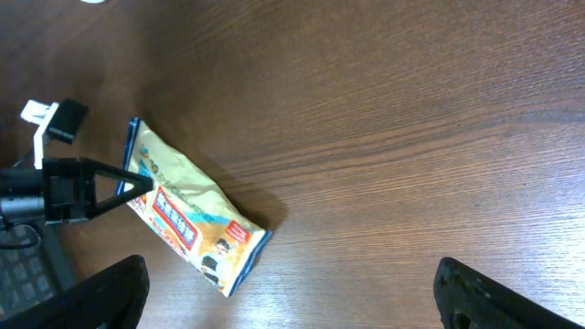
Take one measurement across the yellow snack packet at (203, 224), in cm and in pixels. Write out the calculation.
Actual span ≈ 23.4 cm
Endpoints: (124, 153), (251, 267)
Span in pixels = sqrt((251 - 124)^2 + (267 - 153)^2) = 171 px
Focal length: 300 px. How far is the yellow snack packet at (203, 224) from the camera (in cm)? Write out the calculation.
Distance from the camera = focal length * actual span / span in pixels = 300 * 23.4 / 171 = 41.1 cm
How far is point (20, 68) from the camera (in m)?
0.500
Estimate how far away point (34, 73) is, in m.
0.486
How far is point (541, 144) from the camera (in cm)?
22.3
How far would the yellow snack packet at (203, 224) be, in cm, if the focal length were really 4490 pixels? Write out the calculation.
Distance from the camera = focal length * actual span / span in pixels = 4490 * 23.4 / 171 = 614.4 cm
